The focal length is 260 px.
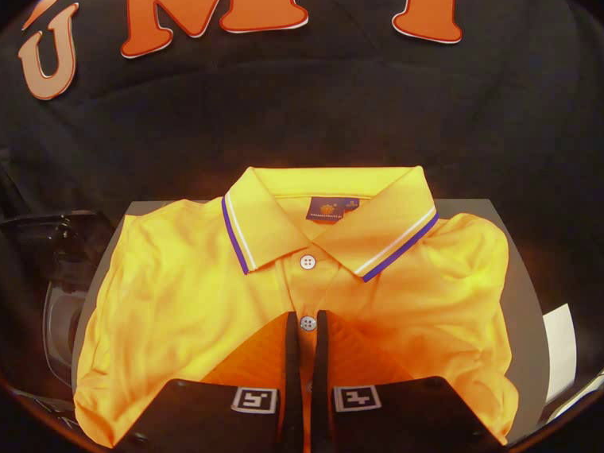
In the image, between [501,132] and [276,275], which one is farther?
[501,132]

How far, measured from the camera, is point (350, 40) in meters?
0.347

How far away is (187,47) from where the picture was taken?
34.1 centimetres

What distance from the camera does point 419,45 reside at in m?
0.337

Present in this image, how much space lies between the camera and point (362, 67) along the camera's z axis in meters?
0.397

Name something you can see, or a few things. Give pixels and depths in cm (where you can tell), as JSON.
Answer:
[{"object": "yellow-orange polo shirt", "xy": [173, 311], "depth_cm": 15.4}, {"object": "grey tabletop", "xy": [524, 303]}, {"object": "purple-and-white trimmed collar", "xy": [332, 227]}, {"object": "white sheet", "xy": [559, 350]}]

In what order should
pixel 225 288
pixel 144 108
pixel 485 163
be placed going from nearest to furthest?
pixel 225 288
pixel 144 108
pixel 485 163

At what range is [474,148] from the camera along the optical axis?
1.735ft

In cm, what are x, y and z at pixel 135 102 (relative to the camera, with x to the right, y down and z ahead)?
(-37.8, -31.4, 43.3)

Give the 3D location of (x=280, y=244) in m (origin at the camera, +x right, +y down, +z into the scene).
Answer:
(-0.015, 0.014, 0.176)

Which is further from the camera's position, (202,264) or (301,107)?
(301,107)

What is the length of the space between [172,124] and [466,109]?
0.672 meters

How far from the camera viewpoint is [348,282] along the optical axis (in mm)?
159

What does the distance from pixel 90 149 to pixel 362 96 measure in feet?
2.413

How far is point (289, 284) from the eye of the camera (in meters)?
0.164

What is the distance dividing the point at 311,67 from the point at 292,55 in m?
0.048

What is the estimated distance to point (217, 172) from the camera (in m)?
0.626

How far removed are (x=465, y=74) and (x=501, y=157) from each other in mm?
303
